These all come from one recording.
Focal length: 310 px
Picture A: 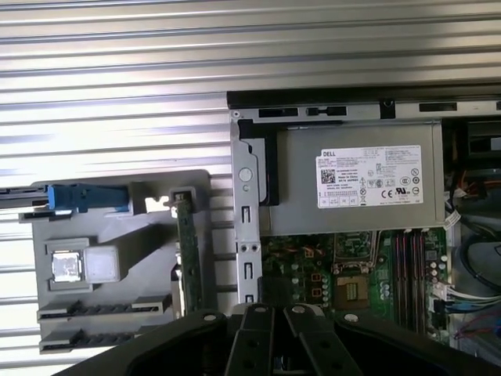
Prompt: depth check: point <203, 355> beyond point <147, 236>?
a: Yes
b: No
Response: b: No

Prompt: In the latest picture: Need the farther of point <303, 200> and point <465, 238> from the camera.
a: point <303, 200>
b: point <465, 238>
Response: b: point <465, 238>

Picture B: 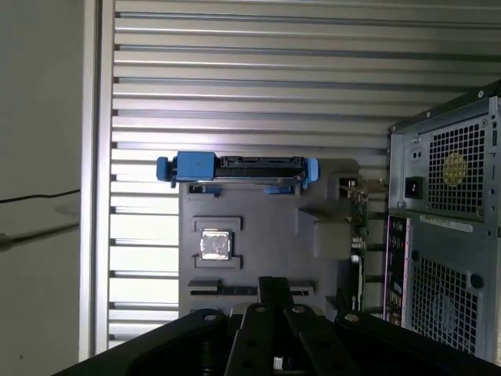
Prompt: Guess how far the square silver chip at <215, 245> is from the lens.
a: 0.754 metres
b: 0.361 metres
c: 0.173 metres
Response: b: 0.361 metres

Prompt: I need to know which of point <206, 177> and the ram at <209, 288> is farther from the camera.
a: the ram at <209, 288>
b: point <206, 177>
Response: a: the ram at <209, 288>

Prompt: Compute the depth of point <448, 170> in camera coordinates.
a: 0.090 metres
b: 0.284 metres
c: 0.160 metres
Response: b: 0.284 metres

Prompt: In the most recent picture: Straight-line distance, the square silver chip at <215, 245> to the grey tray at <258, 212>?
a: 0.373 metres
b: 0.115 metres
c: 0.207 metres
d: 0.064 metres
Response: d: 0.064 metres

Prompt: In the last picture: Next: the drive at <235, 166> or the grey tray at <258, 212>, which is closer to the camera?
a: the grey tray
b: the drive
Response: b: the drive

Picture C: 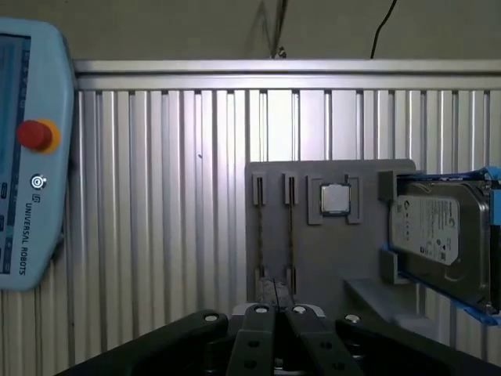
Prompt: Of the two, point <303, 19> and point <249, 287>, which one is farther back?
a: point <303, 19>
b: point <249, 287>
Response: a: point <303, 19>

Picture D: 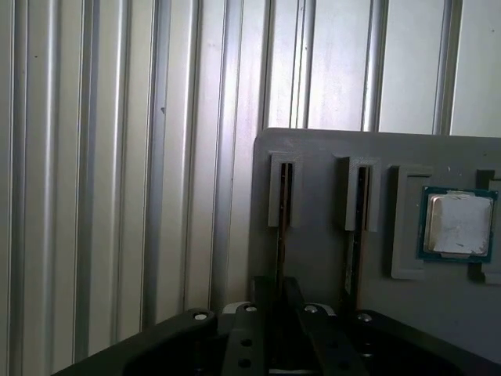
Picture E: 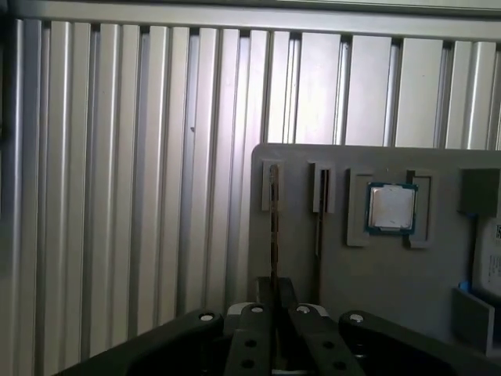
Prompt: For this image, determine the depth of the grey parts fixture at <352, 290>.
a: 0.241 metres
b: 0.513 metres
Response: a: 0.241 metres

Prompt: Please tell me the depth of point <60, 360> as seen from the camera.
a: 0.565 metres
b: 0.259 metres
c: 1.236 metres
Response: b: 0.259 metres

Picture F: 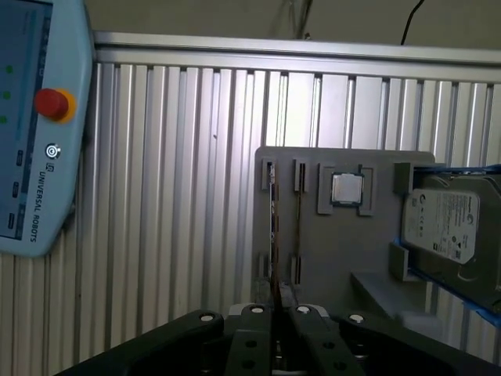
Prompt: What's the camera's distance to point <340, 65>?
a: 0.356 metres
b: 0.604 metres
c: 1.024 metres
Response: a: 0.356 metres

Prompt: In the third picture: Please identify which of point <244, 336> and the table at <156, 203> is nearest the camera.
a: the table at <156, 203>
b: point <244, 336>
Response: b: point <244, 336>

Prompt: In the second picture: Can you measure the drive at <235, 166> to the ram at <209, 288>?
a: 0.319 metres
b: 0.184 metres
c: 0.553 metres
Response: b: 0.184 metres

